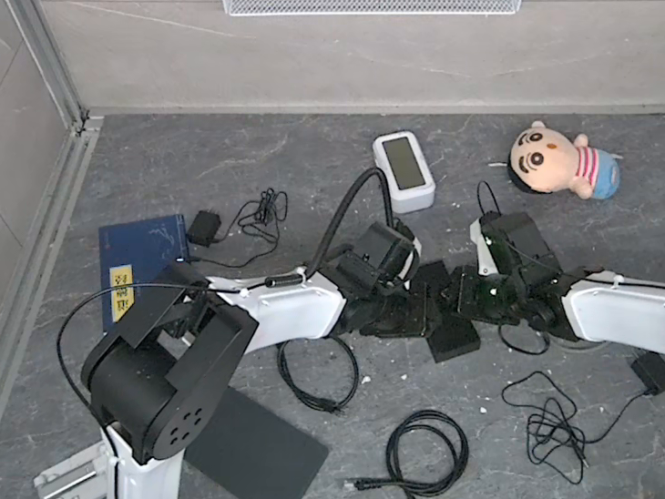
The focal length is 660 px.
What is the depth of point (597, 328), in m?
0.666
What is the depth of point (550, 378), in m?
0.913
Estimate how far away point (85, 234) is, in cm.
106.6
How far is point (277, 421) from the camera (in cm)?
86.3
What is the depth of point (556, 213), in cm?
109.1
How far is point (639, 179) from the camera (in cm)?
114.1
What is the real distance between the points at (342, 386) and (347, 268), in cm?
21.9
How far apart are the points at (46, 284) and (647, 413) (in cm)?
88.2
